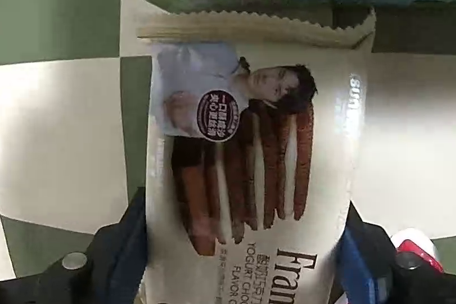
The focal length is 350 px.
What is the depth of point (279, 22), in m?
0.092
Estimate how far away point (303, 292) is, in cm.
9.0
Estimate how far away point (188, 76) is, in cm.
9.8
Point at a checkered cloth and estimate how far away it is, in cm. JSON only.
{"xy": [0, 68], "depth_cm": 12.8}
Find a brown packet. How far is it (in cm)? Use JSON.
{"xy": [247, 196], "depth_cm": 9.4}
